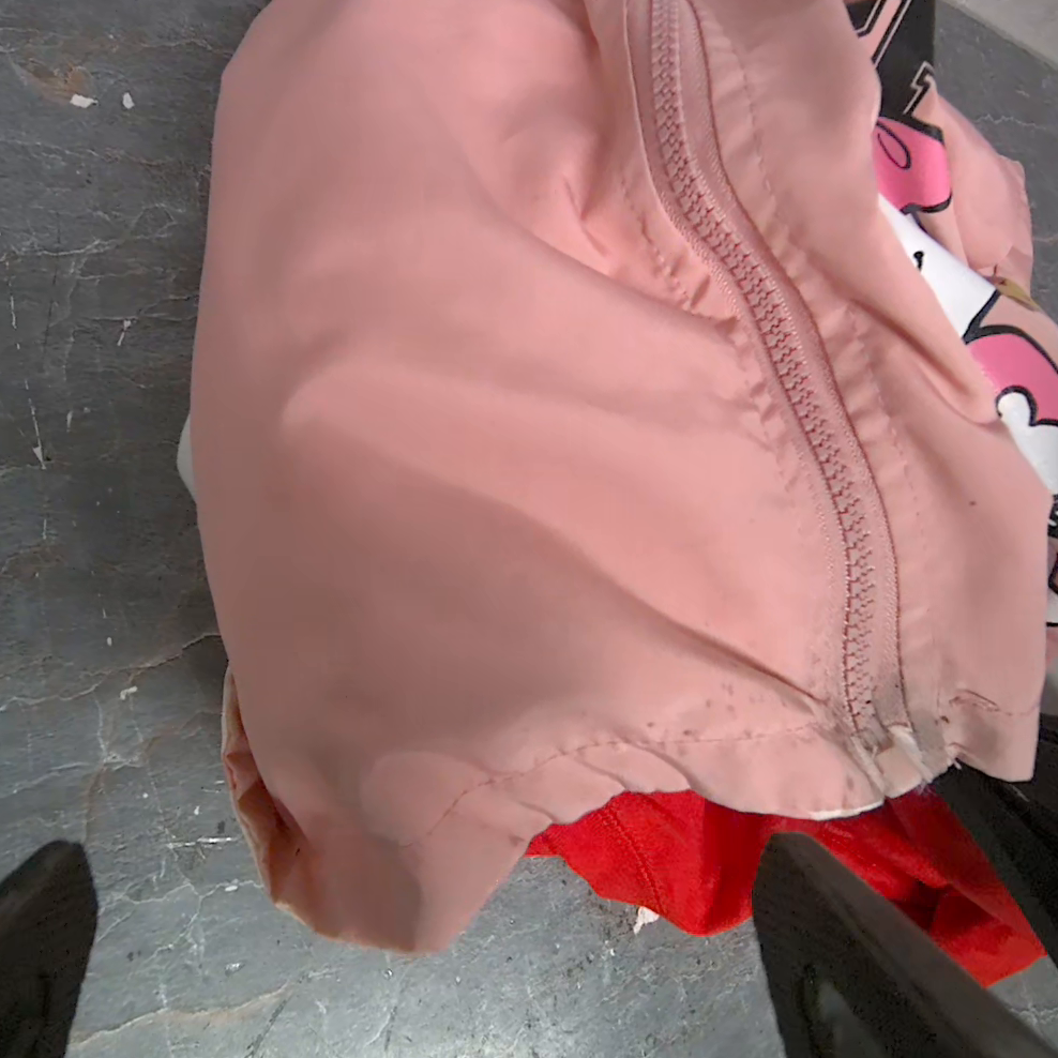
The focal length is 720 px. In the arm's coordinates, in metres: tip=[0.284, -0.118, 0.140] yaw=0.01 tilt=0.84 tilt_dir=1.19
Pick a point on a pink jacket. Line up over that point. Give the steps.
Pink jacket: pixel (634, 517)
Spot straight below the gripper: (247, 799)
Error right in the picture ≈ 0.051 m
Error up in the picture ≈ 0.055 m
Picture right, in the arm's axes = (cos(yaw), sin(yaw)) = (cos(0.01), sin(0.01)) = (1.000, 0.010)
Picture up, in the arm's axes = (-sin(yaw), cos(yaw)) = (-0.010, 1.000)
Move = error right × picture right + error up × picture up = 0.051 × (1.000, 0.010) + 0.055 × (-0.010, 1.000) = (0.050, 0.056) m
Target = tip + move = (0.284, -0.118) + (0.050, 0.056) = (0.334, -0.062) m
Distance to move = √(0.050² + 0.056²) = 0.075 m
Lined up before moving (within 0.02 m)? 0.075 ≥ 0.02, so no
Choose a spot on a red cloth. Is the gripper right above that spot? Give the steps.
Red cloth: pixel (683, 870)
Spot straight below the gripper: (247, 799)
Error right in the picture ≈ 0.126 m
Error up in the picture ≈ -0.021 m
Picture right, in the arm's axes = (cos(yaw), sin(yaw)) = (cos(0.01), sin(0.01)) = (1.000, 0.010)
Picture up, in the arm's axes = (-sin(yaw), cos(yaw)) = (-0.010, 1.000)
Move = error right × picture right + error up × picture up = 0.126 × (1.000, 0.010) + (-0.021) × (-0.010, 1.000) = (0.126, -0.020) m
Target = tip + move = (0.284, -0.118) + (0.126, -0.020) = (0.410, -0.138) m
Distance to move = √(0.126² + (-0.020)²) = 0.128 m
Lined up (within 0.02 m)? 0.128 ≥ 0.02, so no
